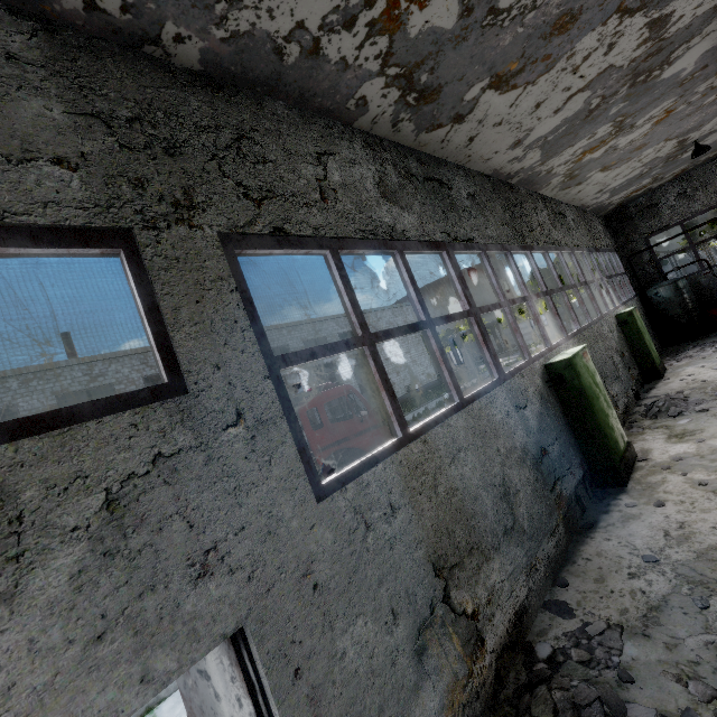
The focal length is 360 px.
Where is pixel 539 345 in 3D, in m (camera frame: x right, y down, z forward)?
(24.07, -1.71, 47.69)

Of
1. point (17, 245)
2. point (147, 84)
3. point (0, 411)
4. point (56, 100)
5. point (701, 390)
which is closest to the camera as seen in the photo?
point (17, 245)

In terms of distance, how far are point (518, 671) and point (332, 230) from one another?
17.0ft

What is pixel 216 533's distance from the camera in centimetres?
241

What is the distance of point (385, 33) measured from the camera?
13.0 feet

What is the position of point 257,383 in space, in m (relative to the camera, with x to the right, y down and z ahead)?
(-0.83, 0.21, 2.95)

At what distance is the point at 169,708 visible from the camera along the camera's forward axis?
17.9ft

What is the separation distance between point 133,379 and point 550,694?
2608cm

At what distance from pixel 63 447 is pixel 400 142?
6.16 metres

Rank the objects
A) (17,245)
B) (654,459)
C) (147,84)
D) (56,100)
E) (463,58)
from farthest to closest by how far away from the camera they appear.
1. (654,459)
2. (463,58)
3. (147,84)
4. (56,100)
5. (17,245)

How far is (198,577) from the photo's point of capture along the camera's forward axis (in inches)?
89.4

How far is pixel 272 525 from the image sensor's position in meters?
2.67

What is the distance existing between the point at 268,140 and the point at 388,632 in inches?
195

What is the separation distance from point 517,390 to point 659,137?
10137mm

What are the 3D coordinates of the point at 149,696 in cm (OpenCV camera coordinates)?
(-114, 184, 196)

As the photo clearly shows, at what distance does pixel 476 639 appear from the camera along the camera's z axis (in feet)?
11.9

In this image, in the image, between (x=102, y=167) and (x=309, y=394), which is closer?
(x=102, y=167)

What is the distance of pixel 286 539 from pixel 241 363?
1.40 m

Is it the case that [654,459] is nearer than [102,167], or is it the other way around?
[102,167]

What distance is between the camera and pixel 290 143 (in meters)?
4.17

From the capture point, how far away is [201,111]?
3465mm

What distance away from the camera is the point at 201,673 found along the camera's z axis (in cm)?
278

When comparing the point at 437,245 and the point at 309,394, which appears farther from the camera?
the point at 309,394
